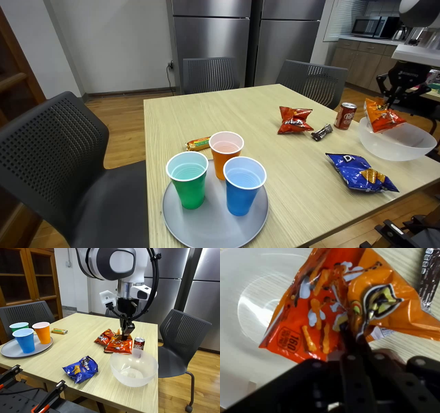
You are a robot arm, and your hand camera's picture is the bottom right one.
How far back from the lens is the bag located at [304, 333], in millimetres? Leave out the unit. 163
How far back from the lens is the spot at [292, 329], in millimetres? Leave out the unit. 163
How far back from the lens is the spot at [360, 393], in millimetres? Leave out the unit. 95
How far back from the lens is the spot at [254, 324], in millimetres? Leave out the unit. 322
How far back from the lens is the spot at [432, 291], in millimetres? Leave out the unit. 333
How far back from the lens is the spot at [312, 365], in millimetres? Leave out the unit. 119
